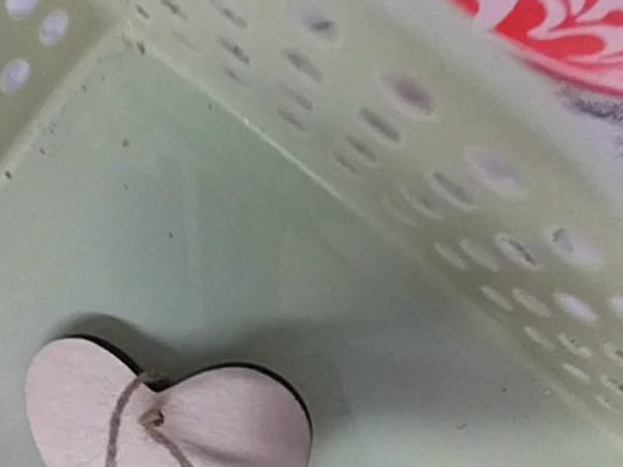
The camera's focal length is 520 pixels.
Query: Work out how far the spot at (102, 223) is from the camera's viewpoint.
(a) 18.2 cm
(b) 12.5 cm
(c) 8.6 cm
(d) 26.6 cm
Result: b
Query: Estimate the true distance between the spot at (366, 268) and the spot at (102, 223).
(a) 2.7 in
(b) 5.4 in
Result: a
